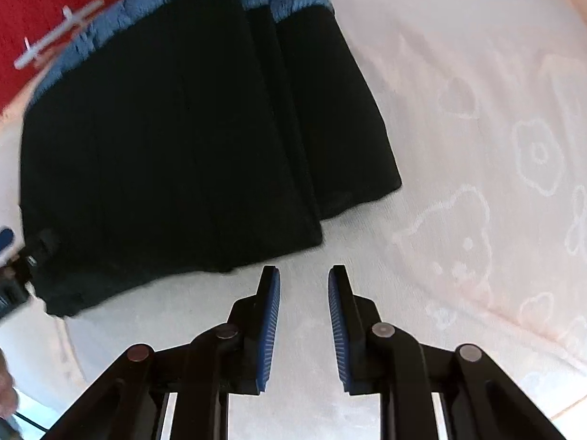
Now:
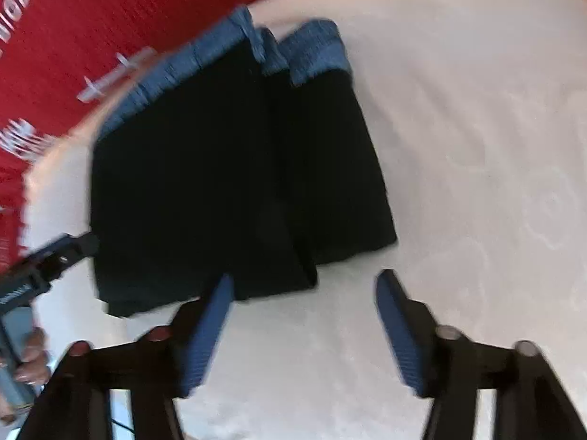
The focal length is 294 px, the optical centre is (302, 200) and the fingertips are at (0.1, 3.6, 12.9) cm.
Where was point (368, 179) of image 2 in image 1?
[367, 121]
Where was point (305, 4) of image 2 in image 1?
out of view
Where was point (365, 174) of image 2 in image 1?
[362, 116]
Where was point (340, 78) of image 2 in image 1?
[325, 15]
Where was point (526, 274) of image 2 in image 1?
[524, 221]
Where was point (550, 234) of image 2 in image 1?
[541, 181]
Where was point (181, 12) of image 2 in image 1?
out of view
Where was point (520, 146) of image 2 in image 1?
[505, 98]
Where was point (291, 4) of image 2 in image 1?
out of view
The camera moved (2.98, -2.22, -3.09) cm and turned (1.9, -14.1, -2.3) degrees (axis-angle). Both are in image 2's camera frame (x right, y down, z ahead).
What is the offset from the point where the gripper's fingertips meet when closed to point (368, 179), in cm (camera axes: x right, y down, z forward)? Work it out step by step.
Match in image 1: (367, 121)
Lens distortion: small
Corrected for the turn = (367, 121) rotated by (-1.9, 14.1, 2.3) degrees = (451, 129)
Shift in x = 451 - 368 = 83 px
Pixels from centre = 451 - 302 = 149 px
Depth = (focal length · move right - pixels from centre · move ahead) / shift = (294 · 2.98 - 149 · (-3.09)) / 83 = (876.12 - (-460.41)) / 83 = 1336.53 / 83 = 16.1 cm
Right of the camera = (x - centre x) · depth / focal length = (368 - 302) · 16.1 / 294 = 3.6 cm
Down from the camera = (y - centre y) · depth / focal length = (179 - 200) · 16.1 / 294 = -1.2 cm
From the fingertips = (right, down, depth) - fingertips = (3.6, -1.2, 16.1) - (0.1, 3.6, 12.9) = (3.5, -4.8, 3.2) cm
Between the fingers? no
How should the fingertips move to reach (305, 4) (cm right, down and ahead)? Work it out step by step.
Match in image 1: out of view, so can't triangulate
Estimated depth ≈ 21.3 cm
Right of the camera ≈ 0.3 cm
Down from the camera ≈ -17.1 cm
From the fingertips = (right, down, depth) - fingertips = (0.3, -17.1, 21.3) - (0.1, 3.6, 12.9) = (0.2, -20.7, 8.4) cm
Between the fingers? no
